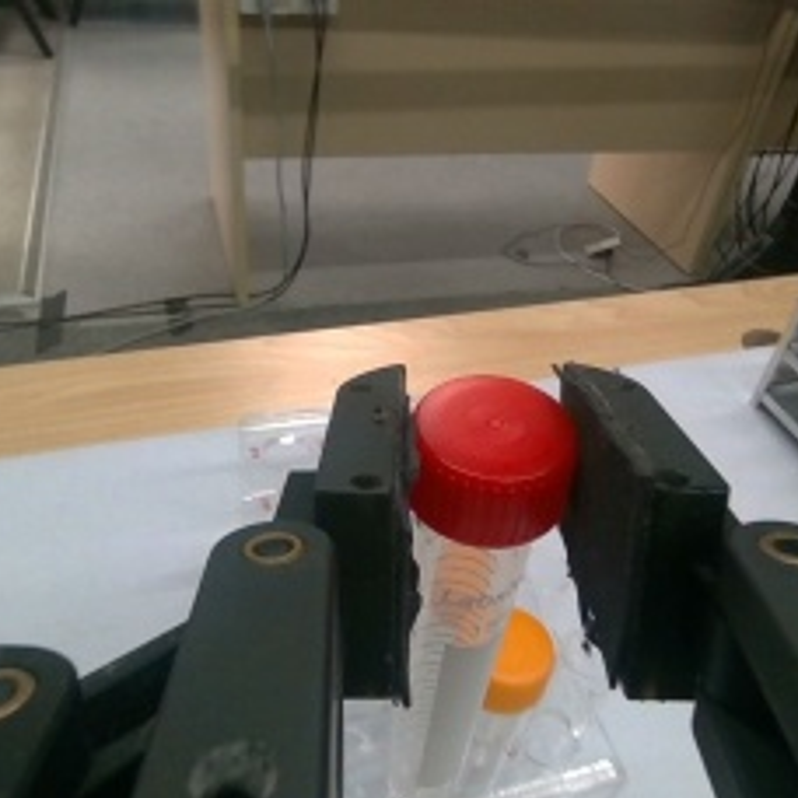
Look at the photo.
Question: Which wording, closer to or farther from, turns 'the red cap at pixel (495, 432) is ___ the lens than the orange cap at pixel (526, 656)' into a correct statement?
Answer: closer to

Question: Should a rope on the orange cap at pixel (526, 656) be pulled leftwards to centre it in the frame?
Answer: yes

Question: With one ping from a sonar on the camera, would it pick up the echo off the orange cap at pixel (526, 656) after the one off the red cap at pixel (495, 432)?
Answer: yes

